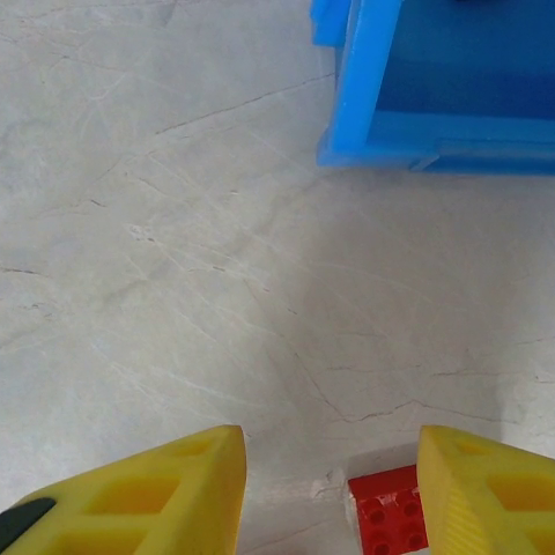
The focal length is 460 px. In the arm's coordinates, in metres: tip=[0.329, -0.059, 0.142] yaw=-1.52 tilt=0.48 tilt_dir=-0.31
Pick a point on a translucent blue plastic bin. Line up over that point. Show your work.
Translucent blue plastic bin: at (453, 86)
Where the gripper would land: (280, 352)
Gap right in the image ~ 0.084 m
Gap up in the image ~ 0.129 m
Image right, in the arm's axes = (cos(yaw), sin(yaw)) = (cos(-1.52), sin(-1.52)) = (0.051, -0.999)
Image up, in the arm's axes = (-sin(yaw), cos(yaw)) = (0.999, 0.051)
Move = gap right * image right + gap up * image up = 0.084 * (0.051, -0.999) + 0.129 * (0.999, 0.051) = (0.133, -0.077) m
Target = tip + move = (0.329, -0.059) + (0.133, -0.077) = (0.462, -0.136) m
Length of the move = sqrt(0.133**2 + (-0.077)**2) = 0.154 m
Lined up already (within 0.02 m)? 0.154 >= 0.02, so no
